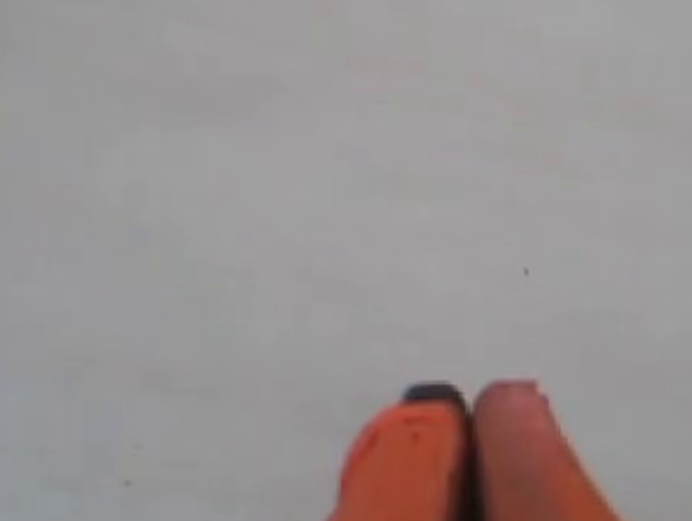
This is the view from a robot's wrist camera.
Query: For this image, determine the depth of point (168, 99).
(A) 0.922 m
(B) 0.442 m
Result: B
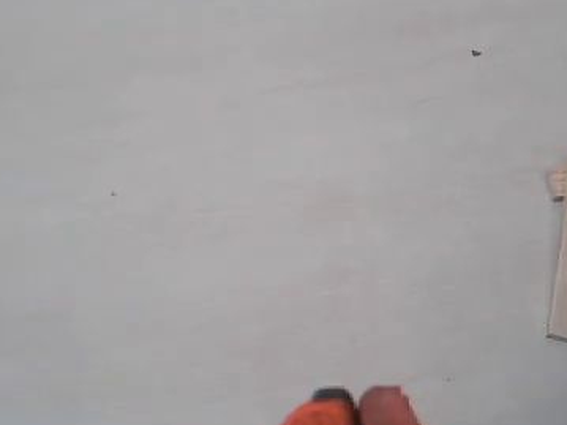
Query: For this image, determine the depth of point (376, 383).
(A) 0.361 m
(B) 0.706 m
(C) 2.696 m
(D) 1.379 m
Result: A
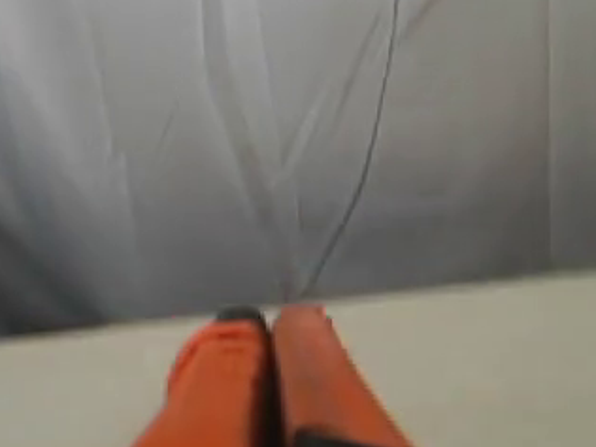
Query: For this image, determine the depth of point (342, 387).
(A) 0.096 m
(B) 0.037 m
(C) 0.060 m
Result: A
